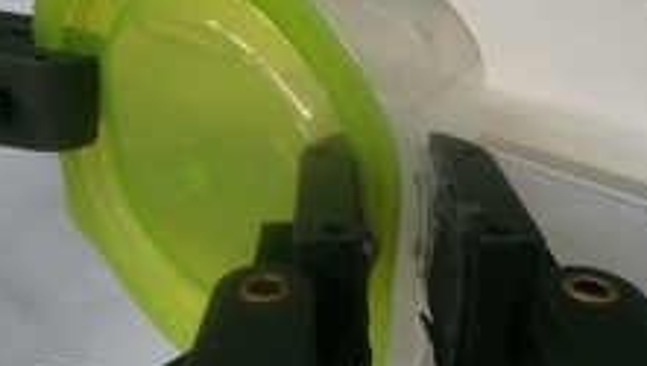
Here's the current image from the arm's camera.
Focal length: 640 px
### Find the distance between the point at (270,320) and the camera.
6.6 centimeters

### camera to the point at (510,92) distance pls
23.0 centimeters

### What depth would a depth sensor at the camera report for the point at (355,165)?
9.5 centimeters

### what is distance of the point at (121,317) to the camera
25.7 centimeters

